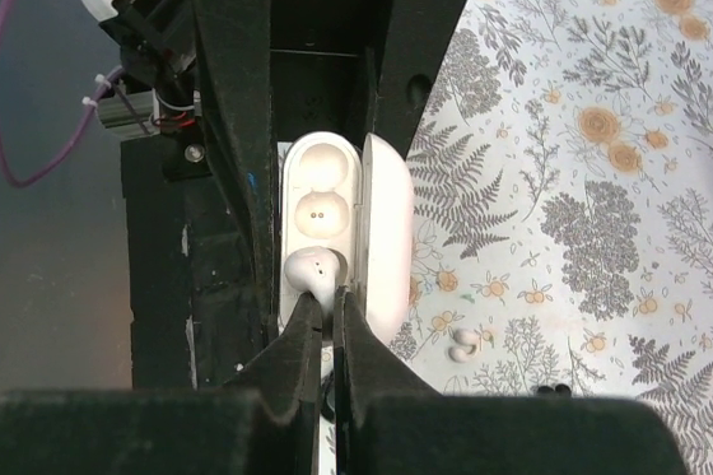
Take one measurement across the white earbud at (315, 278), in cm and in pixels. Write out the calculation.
Actual size: about 1.5 cm
Endpoints: (302, 292), (338, 256)
Size in pixels = sqrt((338 - 302)^2 + (292 - 256)^2) = 51 px
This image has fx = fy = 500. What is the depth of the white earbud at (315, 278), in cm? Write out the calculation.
Depth = focal length * actual size / size in pixels = 500 * 1.5 / 51 = 14.7 cm
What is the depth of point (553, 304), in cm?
43.5
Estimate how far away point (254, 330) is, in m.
0.445
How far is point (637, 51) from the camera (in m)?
0.511
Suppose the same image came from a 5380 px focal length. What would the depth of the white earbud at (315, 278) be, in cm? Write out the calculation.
Depth = focal length * actual size / size in pixels = 5380 * 1.5 / 51 = 158.2 cm
